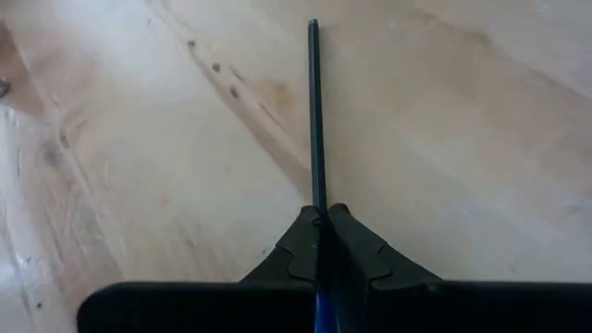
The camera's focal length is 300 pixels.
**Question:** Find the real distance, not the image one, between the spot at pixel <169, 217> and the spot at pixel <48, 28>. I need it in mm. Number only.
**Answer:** 187

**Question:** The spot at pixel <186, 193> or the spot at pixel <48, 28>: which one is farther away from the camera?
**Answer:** spot at pixel <48, 28>

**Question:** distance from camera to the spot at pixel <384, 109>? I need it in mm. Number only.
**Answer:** 123

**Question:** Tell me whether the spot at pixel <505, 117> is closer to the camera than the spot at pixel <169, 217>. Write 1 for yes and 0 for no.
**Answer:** 1

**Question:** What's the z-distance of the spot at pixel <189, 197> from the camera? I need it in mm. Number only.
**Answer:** 131

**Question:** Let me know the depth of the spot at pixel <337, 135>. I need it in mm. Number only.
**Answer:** 124

